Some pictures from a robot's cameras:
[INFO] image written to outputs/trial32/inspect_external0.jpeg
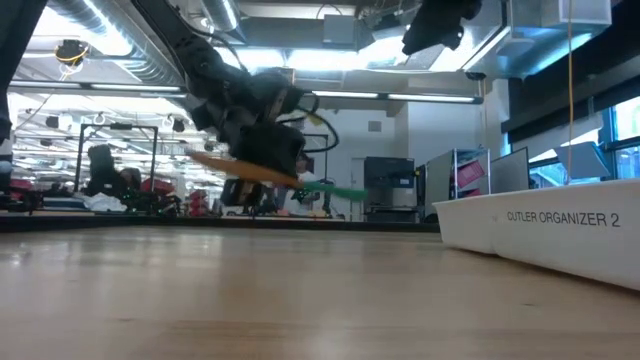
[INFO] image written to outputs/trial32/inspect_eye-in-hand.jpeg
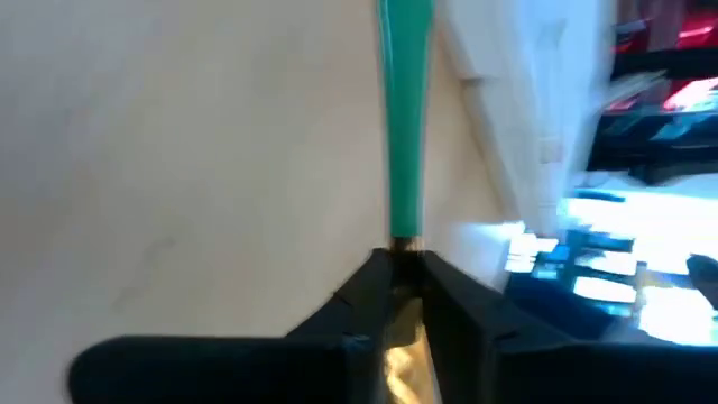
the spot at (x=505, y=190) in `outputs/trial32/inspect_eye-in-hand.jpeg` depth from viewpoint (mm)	364
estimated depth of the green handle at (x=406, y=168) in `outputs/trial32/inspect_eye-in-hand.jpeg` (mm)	98
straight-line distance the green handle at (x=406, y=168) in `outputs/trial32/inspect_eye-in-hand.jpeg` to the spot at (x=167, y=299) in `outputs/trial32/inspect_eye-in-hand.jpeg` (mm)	89
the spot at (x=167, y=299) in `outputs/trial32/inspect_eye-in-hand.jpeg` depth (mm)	119
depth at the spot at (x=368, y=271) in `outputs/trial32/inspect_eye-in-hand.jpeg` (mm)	89
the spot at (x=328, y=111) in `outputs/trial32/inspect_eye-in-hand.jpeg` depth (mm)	161
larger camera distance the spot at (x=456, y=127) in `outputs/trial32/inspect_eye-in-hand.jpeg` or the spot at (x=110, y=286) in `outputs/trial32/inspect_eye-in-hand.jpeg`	spot at (x=456, y=127) in `outputs/trial32/inspect_eye-in-hand.jpeg`
